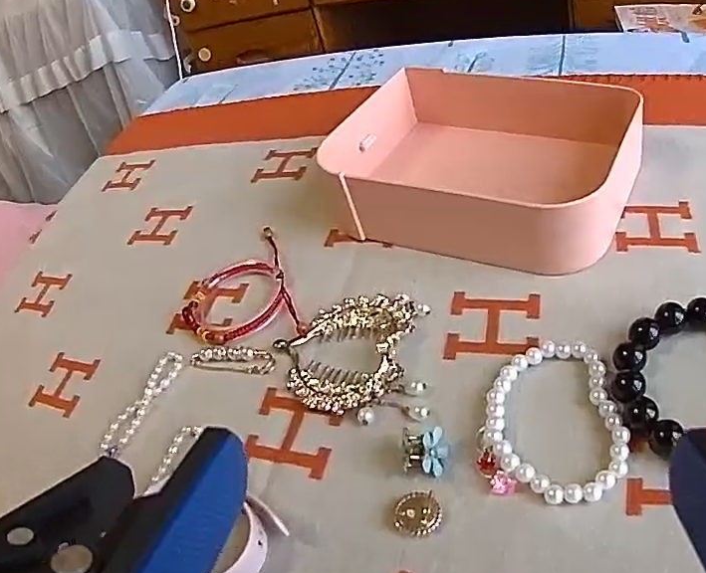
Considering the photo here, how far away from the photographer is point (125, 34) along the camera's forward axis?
124.8 centimetres

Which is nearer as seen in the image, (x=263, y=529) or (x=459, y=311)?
(x=263, y=529)

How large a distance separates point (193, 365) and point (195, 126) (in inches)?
12.29

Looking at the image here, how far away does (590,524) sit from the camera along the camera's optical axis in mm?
208

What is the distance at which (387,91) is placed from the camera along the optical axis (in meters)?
0.41

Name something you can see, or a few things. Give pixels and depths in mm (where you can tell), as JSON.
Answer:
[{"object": "white pearl bracelet", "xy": [552, 424]}, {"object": "empty pink tray", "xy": [487, 220], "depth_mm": 301}, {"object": "blue flower clip", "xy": [427, 449], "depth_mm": 242}, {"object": "round gold brooch", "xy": [419, 513], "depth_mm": 232}]

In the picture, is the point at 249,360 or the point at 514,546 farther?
the point at 249,360

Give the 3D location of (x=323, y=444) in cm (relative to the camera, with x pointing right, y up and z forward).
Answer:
(-1.5, -7.2, 27.3)

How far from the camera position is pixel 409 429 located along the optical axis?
10.49 inches

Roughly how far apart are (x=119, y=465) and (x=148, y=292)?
9.82 inches

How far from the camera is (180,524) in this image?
9.3 centimetres

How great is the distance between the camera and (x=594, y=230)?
288mm

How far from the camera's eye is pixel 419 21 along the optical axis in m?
1.21

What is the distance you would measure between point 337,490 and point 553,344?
0.12 meters

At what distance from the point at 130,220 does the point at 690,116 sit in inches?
17.17

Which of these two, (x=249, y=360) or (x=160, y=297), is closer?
(x=249, y=360)

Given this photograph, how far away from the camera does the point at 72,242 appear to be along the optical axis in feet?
1.58

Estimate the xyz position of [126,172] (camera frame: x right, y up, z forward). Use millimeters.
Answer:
(-216, 104, 542)
